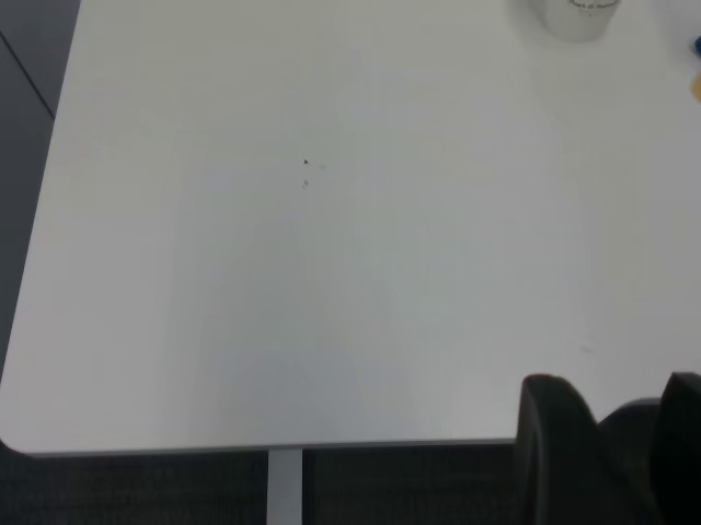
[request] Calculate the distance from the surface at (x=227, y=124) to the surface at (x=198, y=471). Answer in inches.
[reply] around 33.2 in
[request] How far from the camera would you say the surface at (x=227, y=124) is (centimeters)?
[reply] around 58.2 cm
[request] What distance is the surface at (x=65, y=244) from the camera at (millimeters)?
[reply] around 532 mm
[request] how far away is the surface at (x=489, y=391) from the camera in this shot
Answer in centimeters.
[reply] around 47.2 cm
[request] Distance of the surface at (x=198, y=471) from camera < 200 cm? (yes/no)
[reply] yes
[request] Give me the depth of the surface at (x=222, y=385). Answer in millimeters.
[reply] around 477 mm
